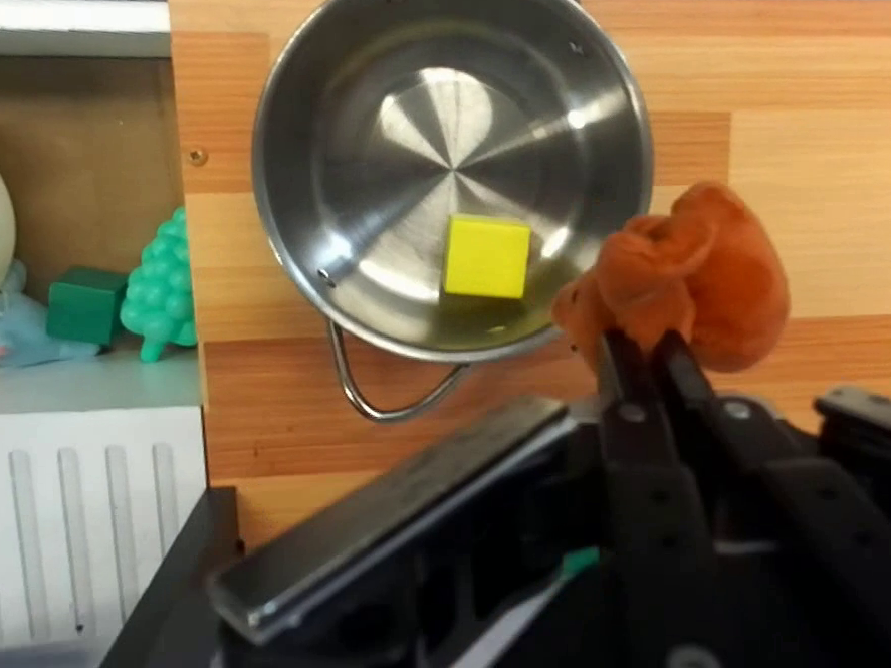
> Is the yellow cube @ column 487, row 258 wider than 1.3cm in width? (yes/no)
Yes
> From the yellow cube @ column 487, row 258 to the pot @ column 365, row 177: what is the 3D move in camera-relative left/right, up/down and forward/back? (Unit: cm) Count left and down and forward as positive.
+5.1, -3.4, +1.7
